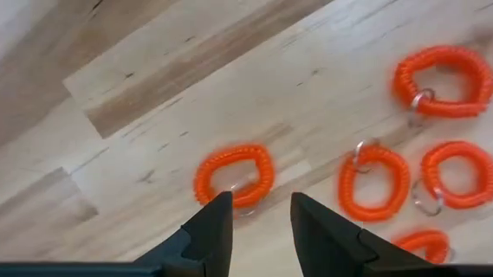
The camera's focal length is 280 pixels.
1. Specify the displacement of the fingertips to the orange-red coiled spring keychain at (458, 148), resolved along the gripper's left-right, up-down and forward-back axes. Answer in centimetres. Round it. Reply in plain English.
The fingertips need to go 13 centimeters to the right, 0 centimeters up and 7 centimeters forward.
